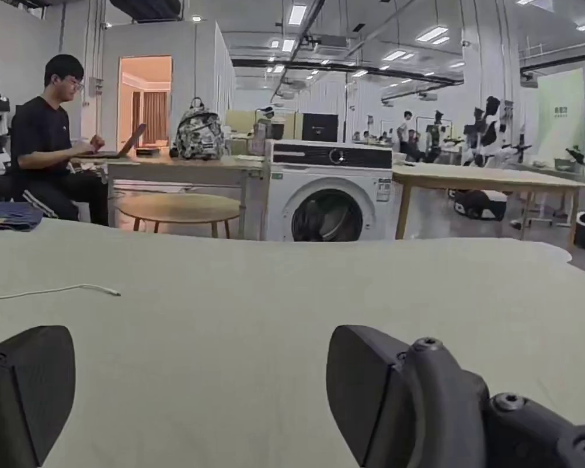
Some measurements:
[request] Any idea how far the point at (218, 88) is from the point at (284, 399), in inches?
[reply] Around 269.7 inches.
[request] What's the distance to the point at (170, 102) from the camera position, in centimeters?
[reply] 571.1 centimeters.
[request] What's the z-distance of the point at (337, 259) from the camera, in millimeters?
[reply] Approximately 905 millimeters.
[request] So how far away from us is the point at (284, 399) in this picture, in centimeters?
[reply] 40.4 centimeters or so.
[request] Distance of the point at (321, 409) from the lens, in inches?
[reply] 15.5 inches from the camera.
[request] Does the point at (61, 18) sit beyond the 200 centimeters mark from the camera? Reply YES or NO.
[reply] YES
